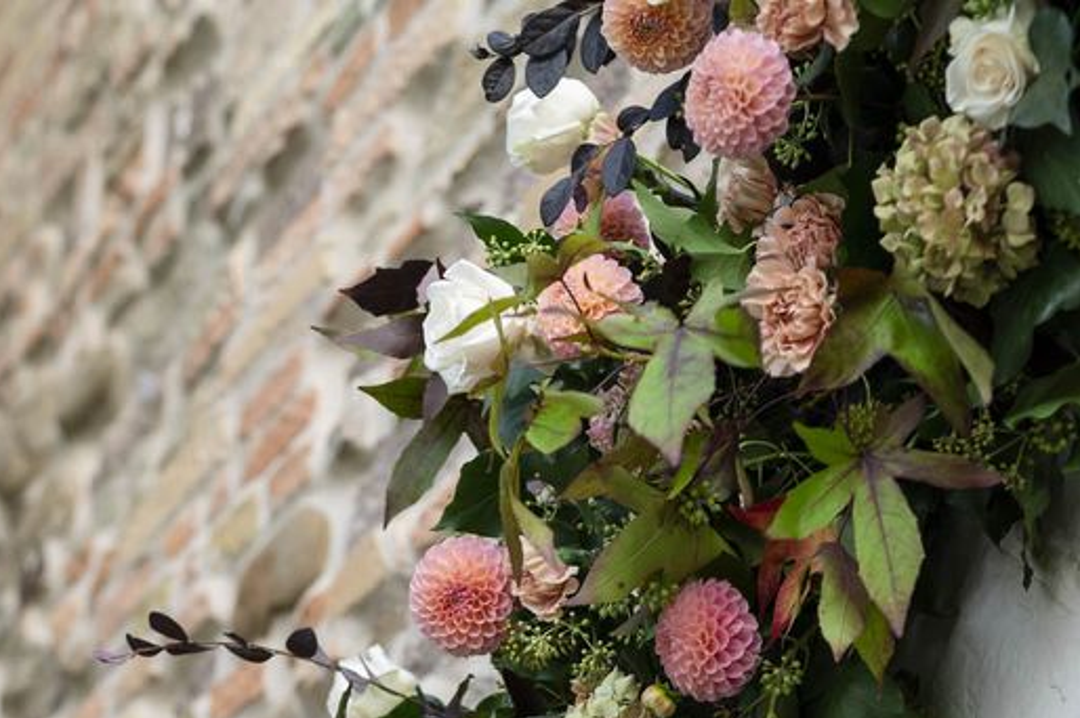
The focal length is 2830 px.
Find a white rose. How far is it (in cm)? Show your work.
Location: (478, 339)
Edge pixels: (465, 391), (469, 263)
Span in pixels = sqrt((469 - 465)**2 + (391 - 263)**2) = 128 px
Real span ~ 6.8 cm
Depth = focal length * real span / span in pixels = 2830 * 6.8 / 128 = 150.3 cm
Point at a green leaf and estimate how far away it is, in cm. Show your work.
Location: (885, 542)
Edge pixels: (875, 462), (900, 635)
Span in pixels = sqrt((900 - 875)**2 + (635 - 462)**2) = 175 px
Real span ~ 8.3 cm
Depth = focal length * real span / span in pixels = 2830 * 8.3 / 175 = 134.2 cm
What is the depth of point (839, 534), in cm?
140.0
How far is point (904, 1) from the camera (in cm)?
138.7
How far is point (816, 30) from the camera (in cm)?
140.3
